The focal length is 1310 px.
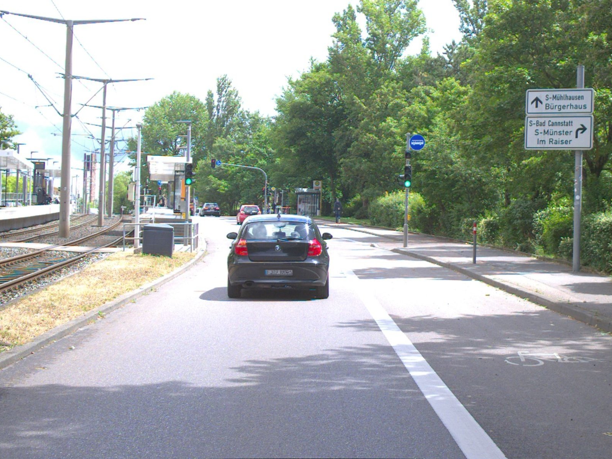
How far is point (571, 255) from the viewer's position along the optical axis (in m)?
34.1

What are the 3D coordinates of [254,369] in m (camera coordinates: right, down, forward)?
(-0.49, 1.32, 12.43)

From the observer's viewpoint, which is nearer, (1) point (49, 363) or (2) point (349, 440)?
(2) point (349, 440)

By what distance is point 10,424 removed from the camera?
30.3 feet

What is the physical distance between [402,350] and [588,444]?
225 inches

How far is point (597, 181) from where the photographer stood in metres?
32.0

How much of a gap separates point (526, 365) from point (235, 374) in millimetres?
2979

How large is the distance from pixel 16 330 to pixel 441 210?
181ft

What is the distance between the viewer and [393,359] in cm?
1350

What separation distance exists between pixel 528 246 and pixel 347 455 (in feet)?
109

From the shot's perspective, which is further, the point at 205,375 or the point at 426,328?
the point at 426,328

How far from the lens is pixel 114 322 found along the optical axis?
17379mm

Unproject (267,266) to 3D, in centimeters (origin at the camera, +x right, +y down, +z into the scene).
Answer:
(-61, 58, 2078)

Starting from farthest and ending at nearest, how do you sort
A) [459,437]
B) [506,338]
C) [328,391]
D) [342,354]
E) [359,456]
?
1. [506,338]
2. [342,354]
3. [328,391]
4. [459,437]
5. [359,456]

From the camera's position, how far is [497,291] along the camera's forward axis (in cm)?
2461

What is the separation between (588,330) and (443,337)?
2193 millimetres

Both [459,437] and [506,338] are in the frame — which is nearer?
[459,437]

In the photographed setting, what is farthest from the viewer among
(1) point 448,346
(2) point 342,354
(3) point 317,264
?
(3) point 317,264

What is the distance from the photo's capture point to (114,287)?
22040mm

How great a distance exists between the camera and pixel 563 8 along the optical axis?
31.2m

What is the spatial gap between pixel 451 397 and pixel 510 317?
8490mm

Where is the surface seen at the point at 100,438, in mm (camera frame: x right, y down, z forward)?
(-1366, 1380, 8700)

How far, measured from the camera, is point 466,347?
14757mm
